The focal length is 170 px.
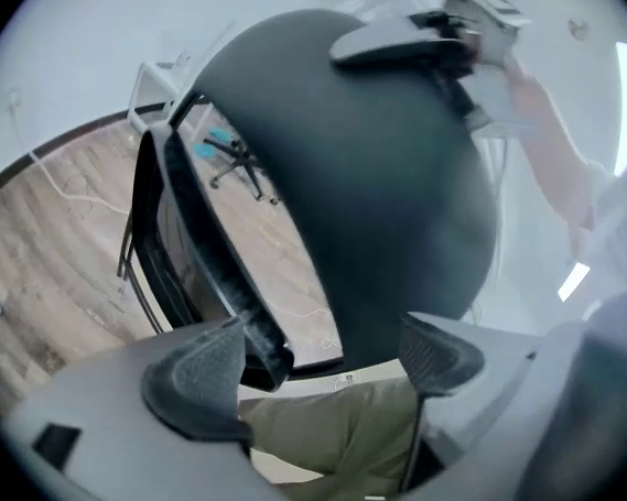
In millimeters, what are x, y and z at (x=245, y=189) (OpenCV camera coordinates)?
(-578, -502, 1290)

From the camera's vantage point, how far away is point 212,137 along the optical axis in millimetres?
1167

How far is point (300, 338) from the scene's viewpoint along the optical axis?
1.093m

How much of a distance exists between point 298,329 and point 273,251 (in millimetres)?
605

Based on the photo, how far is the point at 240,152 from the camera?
115.3cm

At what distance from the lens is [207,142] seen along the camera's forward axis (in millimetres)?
1020

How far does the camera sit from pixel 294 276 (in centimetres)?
132.5

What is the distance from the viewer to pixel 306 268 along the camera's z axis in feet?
4.872

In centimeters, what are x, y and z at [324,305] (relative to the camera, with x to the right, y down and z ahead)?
(9.4, 49.2, 143.9)

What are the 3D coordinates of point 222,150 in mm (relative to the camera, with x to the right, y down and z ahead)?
(-737, -780, 1097)

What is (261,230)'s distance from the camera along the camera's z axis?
4.140 ft

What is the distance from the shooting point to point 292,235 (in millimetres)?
1526

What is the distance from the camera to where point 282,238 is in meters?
1.408
